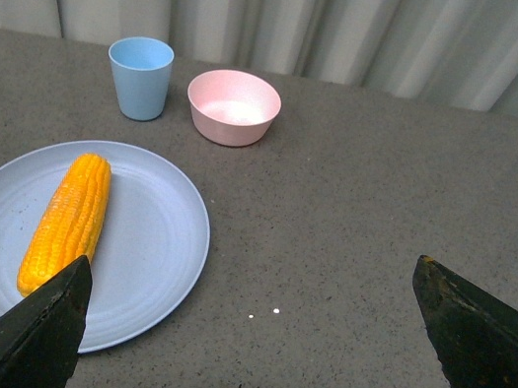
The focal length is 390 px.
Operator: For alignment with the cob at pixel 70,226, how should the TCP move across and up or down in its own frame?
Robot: The sideways and vertical offset from the gripper's axis to the cob at pixel 70,226 is 12.6 centimetres to the left and 12.7 centimetres down.
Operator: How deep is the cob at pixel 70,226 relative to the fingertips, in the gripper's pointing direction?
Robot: About 18.3 centimetres along the axis.
